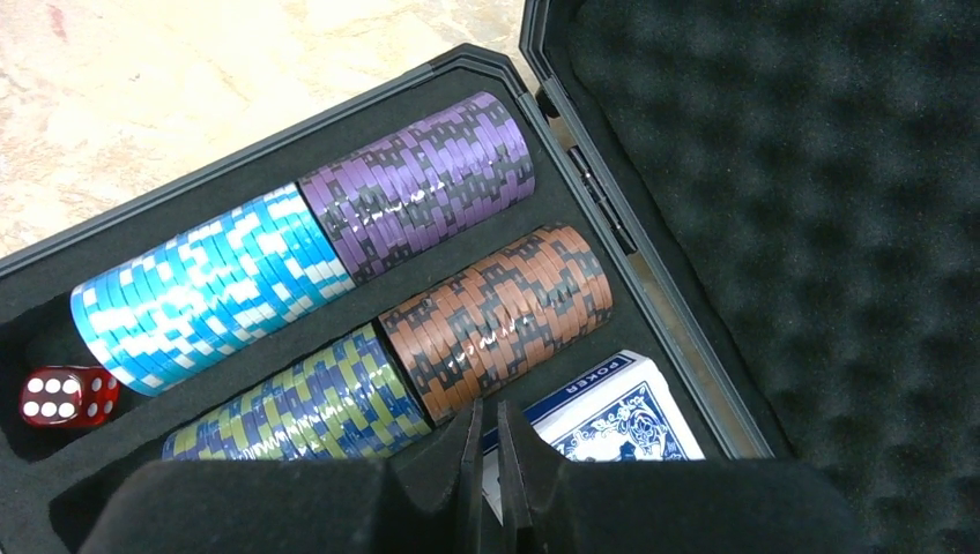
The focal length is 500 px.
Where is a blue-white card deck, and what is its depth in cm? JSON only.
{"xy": [617, 421], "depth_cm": 15.4}
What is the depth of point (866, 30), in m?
0.144
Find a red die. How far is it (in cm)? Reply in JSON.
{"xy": [67, 395], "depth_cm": 14.8}
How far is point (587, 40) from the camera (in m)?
0.180
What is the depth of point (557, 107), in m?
0.175
